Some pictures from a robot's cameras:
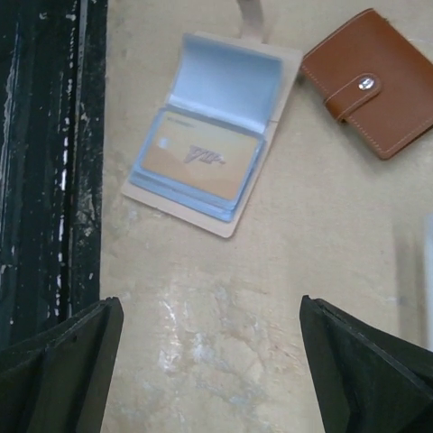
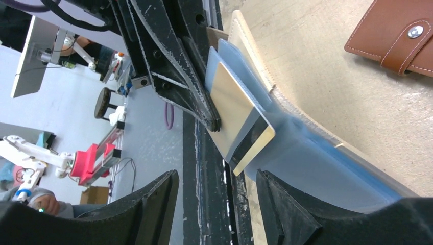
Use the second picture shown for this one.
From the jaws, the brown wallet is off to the right as seen in the photo.
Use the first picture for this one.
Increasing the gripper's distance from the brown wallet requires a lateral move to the left.
